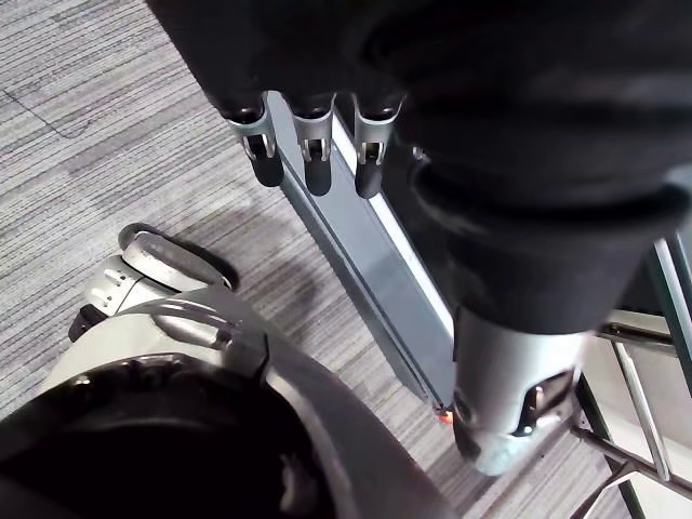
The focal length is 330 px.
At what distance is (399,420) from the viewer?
0.72 m

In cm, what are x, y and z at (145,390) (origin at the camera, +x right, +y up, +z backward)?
(-8.1, -4.7, -12.8)

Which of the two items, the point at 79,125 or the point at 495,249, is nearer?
the point at 495,249

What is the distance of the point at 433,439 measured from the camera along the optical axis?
75.0 cm

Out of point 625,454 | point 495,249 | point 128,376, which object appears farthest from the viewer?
point 625,454

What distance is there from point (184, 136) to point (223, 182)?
0.09 metres

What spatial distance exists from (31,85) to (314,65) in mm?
637

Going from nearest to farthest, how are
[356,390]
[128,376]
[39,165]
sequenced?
[128,376], [39,165], [356,390]

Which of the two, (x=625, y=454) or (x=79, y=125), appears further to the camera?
(x=625, y=454)

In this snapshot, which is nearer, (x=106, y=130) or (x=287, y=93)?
(x=287, y=93)

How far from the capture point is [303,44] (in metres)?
0.07

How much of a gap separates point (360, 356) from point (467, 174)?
2.135 ft

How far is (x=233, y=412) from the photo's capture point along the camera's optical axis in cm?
12.7

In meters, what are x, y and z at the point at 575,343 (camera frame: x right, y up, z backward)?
(0.052, -0.017, -0.077)

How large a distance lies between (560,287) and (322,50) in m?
0.07

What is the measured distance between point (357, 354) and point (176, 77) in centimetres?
58.4

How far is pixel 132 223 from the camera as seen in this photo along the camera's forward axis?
52.4cm

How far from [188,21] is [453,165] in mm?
68

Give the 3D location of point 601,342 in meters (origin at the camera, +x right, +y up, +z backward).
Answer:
(0.493, -0.144, -0.662)

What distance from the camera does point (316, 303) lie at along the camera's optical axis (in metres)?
0.64

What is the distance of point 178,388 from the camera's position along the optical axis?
13.2cm

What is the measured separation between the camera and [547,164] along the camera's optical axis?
0.174 feet

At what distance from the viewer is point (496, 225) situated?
0.06 metres
